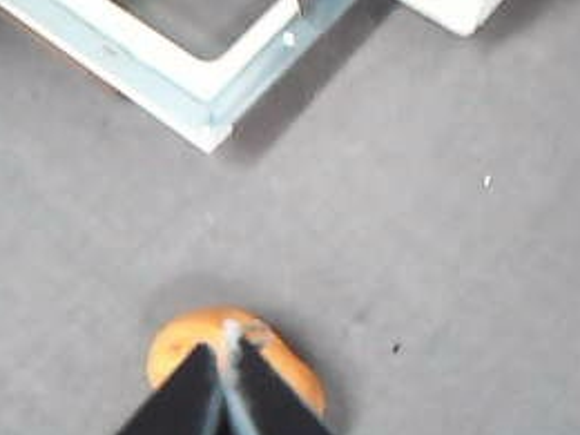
[INFO] estimated depth of the point at (400, 304) (centimeters): 54.5
[INFO] depth to the point at (380, 168) (centimeters): 58.0
[INFO] range to the point at (574, 337) (centimeters): 54.0
[INFO] estimated depth of the point at (366, 7) (centimeters): 62.6
[INFO] the point at (378, 295) camera range (centimeters): 54.8
